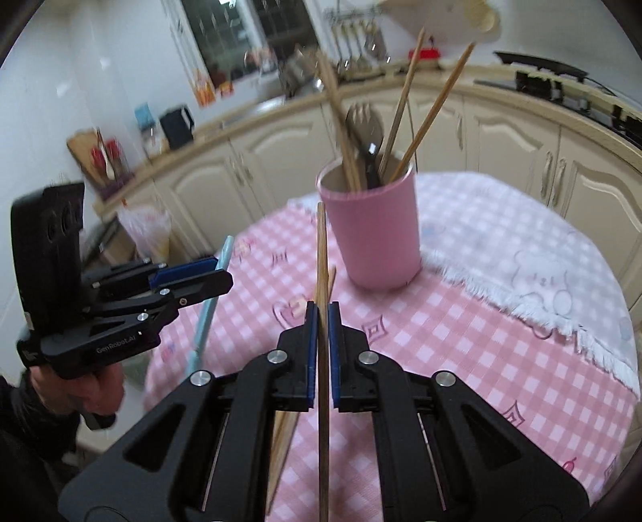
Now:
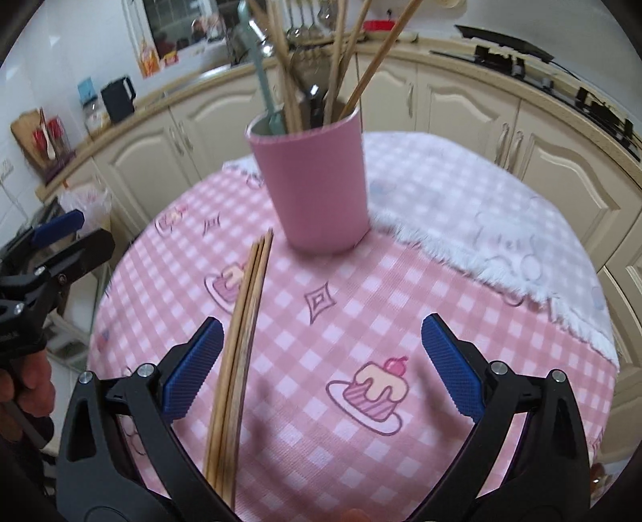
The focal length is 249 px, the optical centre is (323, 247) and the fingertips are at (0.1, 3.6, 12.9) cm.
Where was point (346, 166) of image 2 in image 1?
[401, 216]
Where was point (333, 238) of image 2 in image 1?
[389, 277]
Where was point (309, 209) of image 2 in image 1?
[369, 253]
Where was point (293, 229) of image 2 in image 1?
[355, 270]
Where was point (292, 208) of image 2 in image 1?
[355, 253]
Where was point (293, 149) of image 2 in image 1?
[358, 206]
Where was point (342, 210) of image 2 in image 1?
[397, 253]
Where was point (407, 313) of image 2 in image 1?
[448, 344]
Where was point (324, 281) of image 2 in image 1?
[379, 314]
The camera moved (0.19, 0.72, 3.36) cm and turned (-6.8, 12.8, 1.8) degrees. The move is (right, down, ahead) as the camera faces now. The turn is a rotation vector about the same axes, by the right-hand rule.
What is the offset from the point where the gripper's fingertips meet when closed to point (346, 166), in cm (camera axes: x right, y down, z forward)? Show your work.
Match in image 1: (401, 216)
Lens distortion: too large to triangulate
Depth by eye ≈ 15.6 cm
Right of the camera ≈ 1.5 cm
Down from the camera ≈ -5.3 cm
From the fingertips = (right, down, depth) - fingertips = (1.5, -5.3, 15.6) - (0.1, 3.6, 12.9) = (1.4, -8.9, 2.7) cm
Would closing now pinch that exact spot? no
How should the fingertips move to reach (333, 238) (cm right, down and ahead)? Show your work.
Match in image 1: (389, 277)
Lens distortion: small
Corrected for the turn = (389, 277) rotated by (6.8, -12.8, -1.8) degrees = (332, 246)
Shift in y = 246 - 238 = 8 px, too small to triangulate
Depth by eye ≈ 19.9 cm
Right of the camera = (x - centre x) × depth / focal length = (333 - 323) × 19.9 / 249 = 0.8 cm
Down from the camera = (y - centre y) × depth / focal length = (238 - 247) × 19.9 / 249 = -0.7 cm
From the fingertips = (right, down, depth) - fingertips = (0.8, -0.7, 19.9) - (0.1, 3.6, 12.9) = (0.7, -4.3, 7.0) cm
Would closing now pinch that exact spot? no
